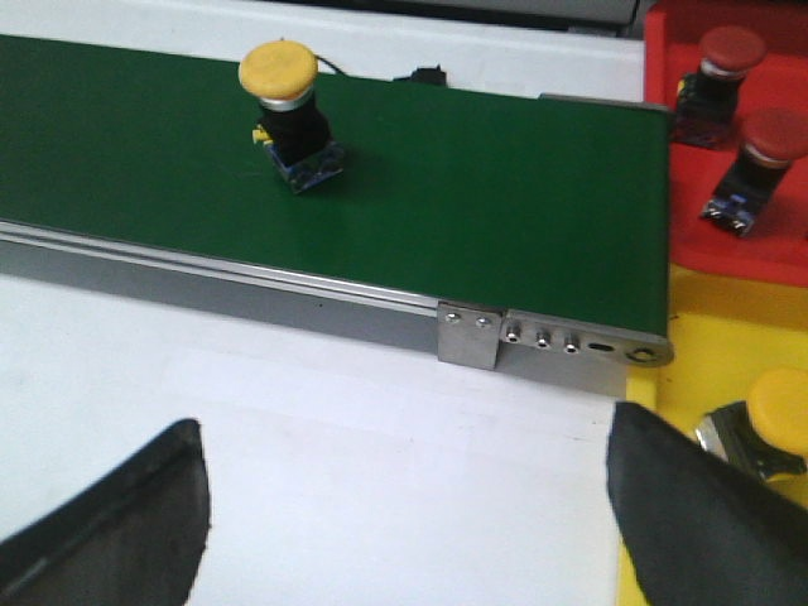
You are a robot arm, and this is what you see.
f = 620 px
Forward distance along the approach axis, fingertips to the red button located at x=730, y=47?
31.0 centimeters
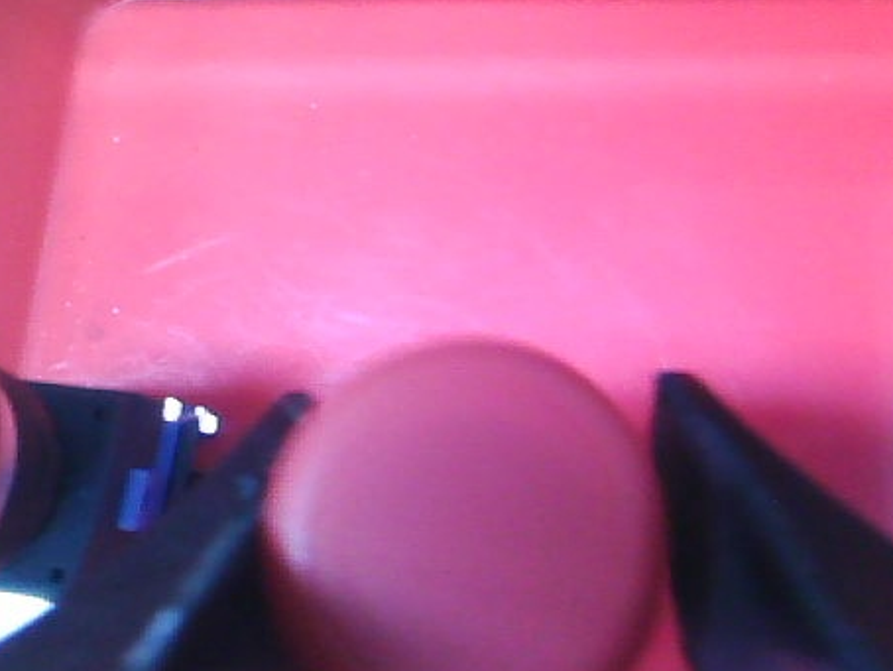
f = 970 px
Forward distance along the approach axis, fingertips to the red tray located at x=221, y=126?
8.6 centimeters
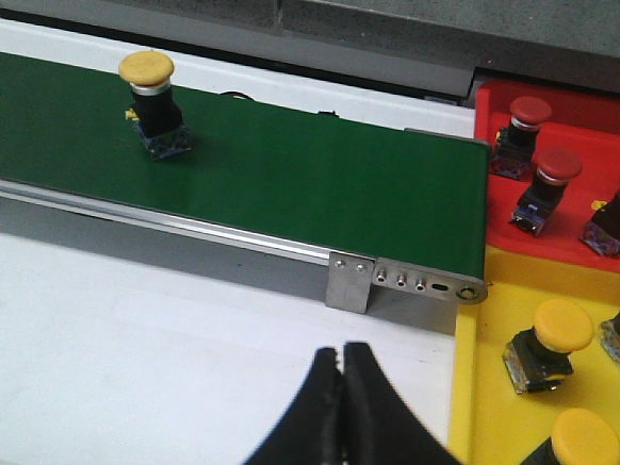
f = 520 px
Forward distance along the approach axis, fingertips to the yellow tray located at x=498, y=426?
20.3 centimeters
